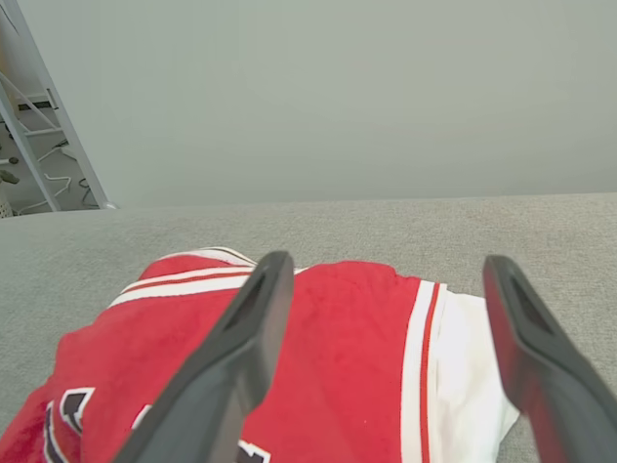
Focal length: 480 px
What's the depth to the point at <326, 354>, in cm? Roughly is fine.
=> 24 cm
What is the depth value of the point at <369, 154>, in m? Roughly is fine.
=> 0.69 m
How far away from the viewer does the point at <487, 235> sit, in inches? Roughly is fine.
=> 14 in
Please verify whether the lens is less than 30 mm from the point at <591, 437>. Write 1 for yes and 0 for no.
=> 0
